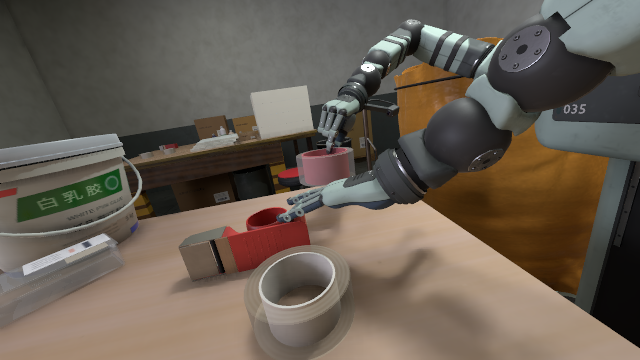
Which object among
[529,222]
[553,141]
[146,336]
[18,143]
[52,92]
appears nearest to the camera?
[146,336]

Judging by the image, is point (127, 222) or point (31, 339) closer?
point (31, 339)

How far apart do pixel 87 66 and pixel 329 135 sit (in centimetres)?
478.8

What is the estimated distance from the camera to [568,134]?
1.394 feet

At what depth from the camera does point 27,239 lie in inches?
15.18

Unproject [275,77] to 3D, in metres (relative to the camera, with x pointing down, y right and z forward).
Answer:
(-1.670, -0.725, 3.695)

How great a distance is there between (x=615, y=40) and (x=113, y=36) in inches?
192.12

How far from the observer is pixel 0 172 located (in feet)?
1.12

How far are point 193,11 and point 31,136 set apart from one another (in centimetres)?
277.6

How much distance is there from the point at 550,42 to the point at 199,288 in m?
0.43

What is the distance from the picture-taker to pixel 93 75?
3381 mm

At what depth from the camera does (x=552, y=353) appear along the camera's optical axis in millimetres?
180

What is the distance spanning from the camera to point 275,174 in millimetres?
2310

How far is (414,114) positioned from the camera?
35.77 inches

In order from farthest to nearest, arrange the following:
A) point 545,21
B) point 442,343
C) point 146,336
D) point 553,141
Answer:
point 553,141
point 146,336
point 442,343
point 545,21

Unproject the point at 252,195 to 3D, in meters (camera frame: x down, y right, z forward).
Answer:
(0.163, -0.709, 2.381)

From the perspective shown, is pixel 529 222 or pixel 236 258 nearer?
pixel 236 258

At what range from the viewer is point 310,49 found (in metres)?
3.64

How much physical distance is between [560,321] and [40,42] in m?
5.51

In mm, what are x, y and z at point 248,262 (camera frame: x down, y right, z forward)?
(121, -105, 334)

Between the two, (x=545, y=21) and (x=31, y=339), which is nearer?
(x=545, y=21)

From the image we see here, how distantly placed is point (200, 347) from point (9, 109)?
474.1 centimetres

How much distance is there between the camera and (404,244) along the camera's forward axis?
0.34 m
